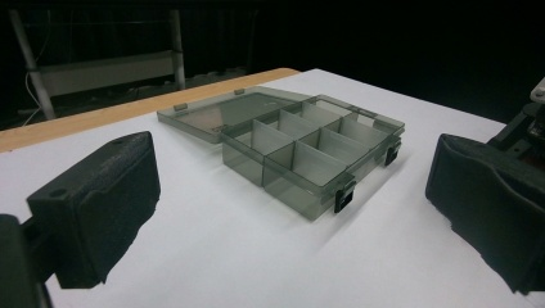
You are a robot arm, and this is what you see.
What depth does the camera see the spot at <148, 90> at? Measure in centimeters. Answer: Approximately 207.5 cm
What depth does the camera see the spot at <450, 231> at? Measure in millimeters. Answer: Approximately 258 mm
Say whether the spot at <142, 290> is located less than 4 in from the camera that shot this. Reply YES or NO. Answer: NO
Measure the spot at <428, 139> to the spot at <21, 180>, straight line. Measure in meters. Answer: Approximately 0.500 m
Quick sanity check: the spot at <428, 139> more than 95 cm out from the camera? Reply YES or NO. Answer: NO
